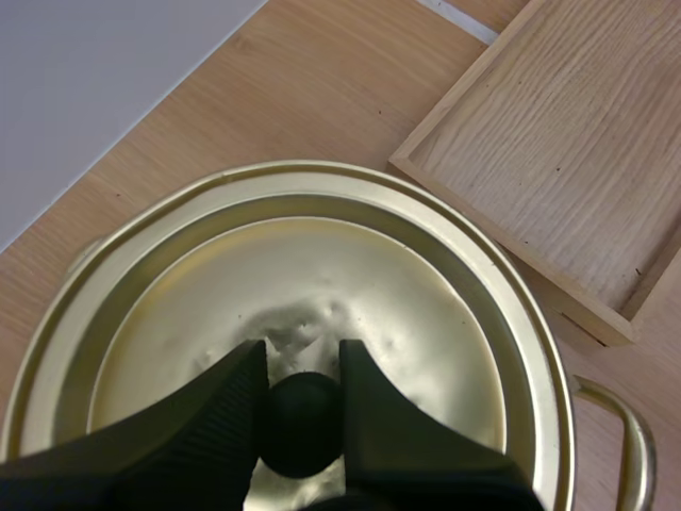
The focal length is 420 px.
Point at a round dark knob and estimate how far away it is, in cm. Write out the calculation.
Pixel: (300, 427)
Edge pixels: (298, 374), (298, 478)
Size in pixels = 478 - 374 = 104 px
Actual size ≈ 2.7 cm
Depth = focal length * actual size / size in pixels = 420 * 2.7 / 104 = 10.9 cm
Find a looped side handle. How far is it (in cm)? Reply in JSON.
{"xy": [628, 427], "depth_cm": 13.6}
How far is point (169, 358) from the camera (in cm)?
13.4
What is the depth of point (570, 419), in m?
0.13
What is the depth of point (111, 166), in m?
0.26
